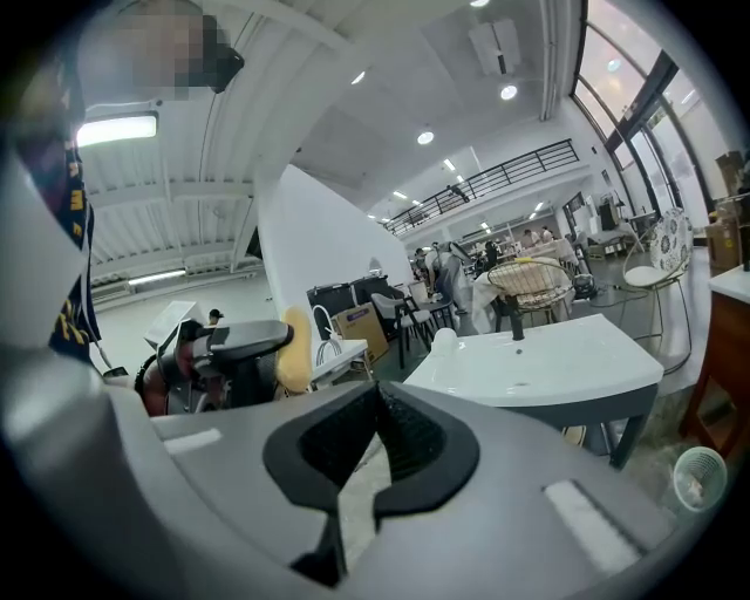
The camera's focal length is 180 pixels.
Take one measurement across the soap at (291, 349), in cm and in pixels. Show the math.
Actual size ≈ 3.1 cm
Edge pixels: (280, 349), (311, 349)
Size in the image = 311 − 280 = 31 px
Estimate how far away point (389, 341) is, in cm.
261.0
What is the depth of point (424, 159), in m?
5.16
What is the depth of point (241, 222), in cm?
210.6
